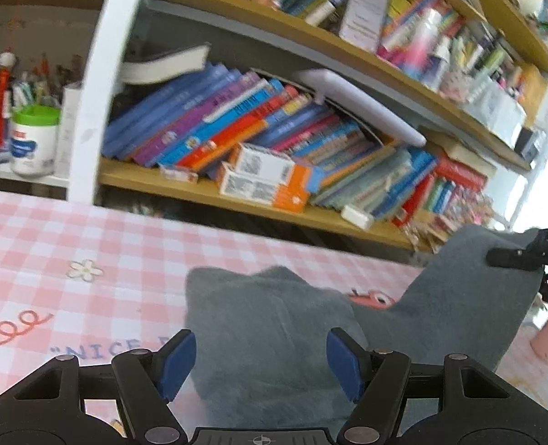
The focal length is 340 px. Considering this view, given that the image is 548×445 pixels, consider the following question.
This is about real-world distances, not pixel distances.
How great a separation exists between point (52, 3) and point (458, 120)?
32.79 inches

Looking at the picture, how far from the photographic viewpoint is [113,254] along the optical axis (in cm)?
35.3

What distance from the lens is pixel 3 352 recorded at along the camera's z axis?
185 mm

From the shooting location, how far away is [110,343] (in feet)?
0.800

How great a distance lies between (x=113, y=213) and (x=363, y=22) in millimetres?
490

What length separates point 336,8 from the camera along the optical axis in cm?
48.9

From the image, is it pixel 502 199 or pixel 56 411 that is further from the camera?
pixel 502 199

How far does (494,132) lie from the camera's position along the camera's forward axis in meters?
0.594

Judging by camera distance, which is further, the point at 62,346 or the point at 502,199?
the point at 502,199

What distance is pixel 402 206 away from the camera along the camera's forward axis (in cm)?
72.8

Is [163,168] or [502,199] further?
[502,199]

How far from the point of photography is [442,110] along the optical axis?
590 mm

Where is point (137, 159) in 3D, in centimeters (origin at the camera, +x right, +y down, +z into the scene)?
(-21.4, -10.3, 50.6)

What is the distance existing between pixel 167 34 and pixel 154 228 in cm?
40.5

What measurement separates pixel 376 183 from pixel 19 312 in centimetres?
62.7

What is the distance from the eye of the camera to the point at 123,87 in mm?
473

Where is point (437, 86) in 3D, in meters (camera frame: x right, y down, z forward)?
(0.293, -0.251, 0.534)
